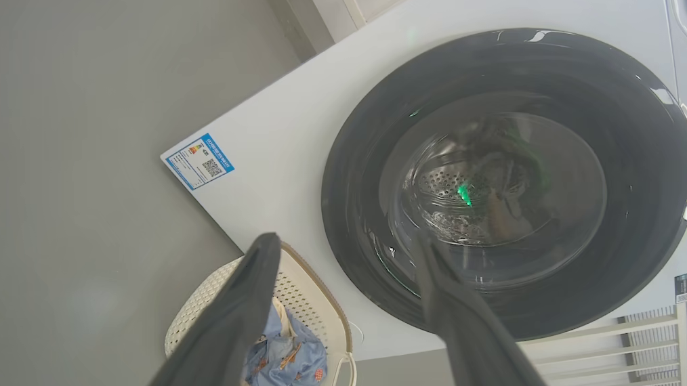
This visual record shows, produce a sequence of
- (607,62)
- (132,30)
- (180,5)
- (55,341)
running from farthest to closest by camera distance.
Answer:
(180,5) > (132,30) > (55,341) > (607,62)

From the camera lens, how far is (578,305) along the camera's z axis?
493mm

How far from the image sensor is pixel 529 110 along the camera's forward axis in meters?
0.397

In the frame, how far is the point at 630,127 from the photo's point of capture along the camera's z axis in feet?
1.166

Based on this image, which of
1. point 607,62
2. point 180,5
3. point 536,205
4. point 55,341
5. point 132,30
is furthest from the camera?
point 180,5

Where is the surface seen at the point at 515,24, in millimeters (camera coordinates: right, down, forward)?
(187, -184, 351)

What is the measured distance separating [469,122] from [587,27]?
157 millimetres

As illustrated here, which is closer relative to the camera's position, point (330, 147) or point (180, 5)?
point (330, 147)

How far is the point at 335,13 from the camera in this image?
104.8 centimetres

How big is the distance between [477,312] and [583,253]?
0.509 metres

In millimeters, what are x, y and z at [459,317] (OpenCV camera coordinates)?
(28, 30, 83)

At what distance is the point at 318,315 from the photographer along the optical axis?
66.1 cm

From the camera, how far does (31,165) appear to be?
1.377 feet

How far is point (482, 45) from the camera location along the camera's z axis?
34.0 centimetres

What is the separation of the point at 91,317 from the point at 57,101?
0.301 metres

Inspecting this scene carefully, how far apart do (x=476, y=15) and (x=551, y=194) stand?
0.907 ft

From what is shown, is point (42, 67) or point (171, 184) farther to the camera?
point (171, 184)

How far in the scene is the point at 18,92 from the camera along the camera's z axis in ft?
1.407

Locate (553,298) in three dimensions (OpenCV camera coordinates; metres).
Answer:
(0.321, 0.162, 0.511)

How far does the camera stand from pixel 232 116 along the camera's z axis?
0.485m

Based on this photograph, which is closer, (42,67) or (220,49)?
(42,67)

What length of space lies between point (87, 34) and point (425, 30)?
1.771ft

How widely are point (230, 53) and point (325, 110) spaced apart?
1.778 ft
